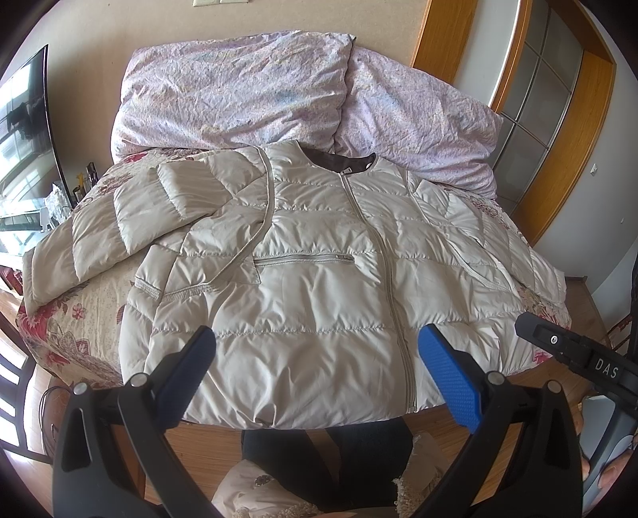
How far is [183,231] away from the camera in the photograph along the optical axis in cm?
29.9

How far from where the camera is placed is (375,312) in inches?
9.90

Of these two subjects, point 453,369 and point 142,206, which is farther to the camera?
point 142,206

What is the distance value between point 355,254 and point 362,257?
1.1 cm

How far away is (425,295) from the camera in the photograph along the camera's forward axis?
28.8 centimetres

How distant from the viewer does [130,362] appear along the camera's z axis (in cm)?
17.3

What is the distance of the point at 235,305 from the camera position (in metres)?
0.237

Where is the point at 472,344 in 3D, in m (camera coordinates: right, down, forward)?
(0.188, 0.102, 0.242)

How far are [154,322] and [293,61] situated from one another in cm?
60.6

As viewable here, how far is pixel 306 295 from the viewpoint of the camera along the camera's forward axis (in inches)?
9.97

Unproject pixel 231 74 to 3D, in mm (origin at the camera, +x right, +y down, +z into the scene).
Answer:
(-212, -455, 443)

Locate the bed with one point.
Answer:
(72, 319)

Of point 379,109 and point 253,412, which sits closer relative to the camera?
point 253,412

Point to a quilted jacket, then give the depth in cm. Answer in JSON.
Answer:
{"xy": [319, 279], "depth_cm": 26.8}

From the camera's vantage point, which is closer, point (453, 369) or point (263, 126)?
point (453, 369)

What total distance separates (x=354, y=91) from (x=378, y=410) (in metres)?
0.663

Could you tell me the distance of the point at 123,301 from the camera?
234 mm

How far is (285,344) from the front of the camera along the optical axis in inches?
8.28

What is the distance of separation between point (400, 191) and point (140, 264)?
0.496 meters
